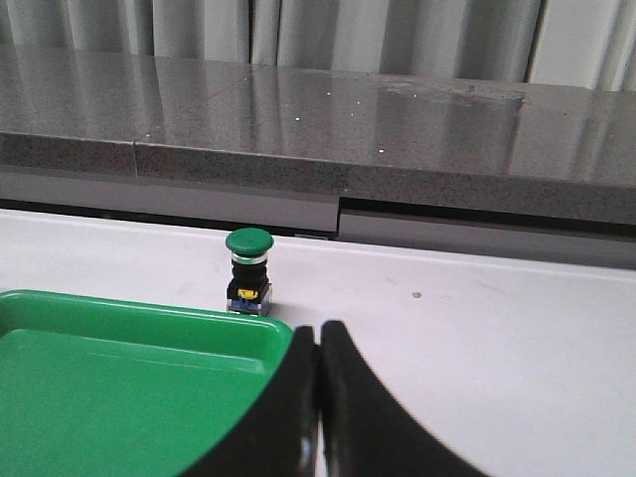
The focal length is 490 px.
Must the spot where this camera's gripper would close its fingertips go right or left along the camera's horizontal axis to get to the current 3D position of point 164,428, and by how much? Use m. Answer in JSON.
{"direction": "left", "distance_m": 0.098}

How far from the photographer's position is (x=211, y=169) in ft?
1.730

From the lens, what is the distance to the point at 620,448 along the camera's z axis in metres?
0.321

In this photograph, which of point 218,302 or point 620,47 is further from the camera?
point 620,47

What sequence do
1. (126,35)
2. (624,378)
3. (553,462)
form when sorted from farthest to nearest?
(126,35), (624,378), (553,462)

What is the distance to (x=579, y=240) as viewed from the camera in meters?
0.526

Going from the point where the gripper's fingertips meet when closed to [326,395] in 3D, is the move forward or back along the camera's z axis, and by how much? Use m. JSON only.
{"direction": "back", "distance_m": 0.029}

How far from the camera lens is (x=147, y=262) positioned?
49.7 cm

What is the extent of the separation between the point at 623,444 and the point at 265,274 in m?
0.277

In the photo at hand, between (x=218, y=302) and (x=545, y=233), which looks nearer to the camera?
(x=218, y=302)

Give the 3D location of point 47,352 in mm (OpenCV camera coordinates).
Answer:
(-201, 94, 370)

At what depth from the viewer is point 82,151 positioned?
53.5 cm

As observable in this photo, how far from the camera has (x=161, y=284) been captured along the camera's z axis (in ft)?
1.521

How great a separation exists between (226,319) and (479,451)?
19.7 centimetres

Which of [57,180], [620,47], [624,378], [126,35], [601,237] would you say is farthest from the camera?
[126,35]

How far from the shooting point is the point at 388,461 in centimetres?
6.3

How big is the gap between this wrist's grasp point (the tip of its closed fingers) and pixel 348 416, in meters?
0.042

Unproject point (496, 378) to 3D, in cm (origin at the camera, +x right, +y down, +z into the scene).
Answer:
(13.7, 11.4, 37.3)

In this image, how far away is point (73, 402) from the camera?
0.328 m

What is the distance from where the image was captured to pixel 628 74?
3.084ft

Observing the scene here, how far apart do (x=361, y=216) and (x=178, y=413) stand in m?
0.296

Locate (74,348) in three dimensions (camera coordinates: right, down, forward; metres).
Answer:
(-0.184, 0.092, 0.376)

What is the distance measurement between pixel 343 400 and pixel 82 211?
580 millimetres

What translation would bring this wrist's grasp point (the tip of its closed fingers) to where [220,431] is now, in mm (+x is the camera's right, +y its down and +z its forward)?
(-63, 98, 196)

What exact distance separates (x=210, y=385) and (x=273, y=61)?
78.8cm

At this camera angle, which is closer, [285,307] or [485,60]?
[285,307]

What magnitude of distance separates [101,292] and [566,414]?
1.280 feet
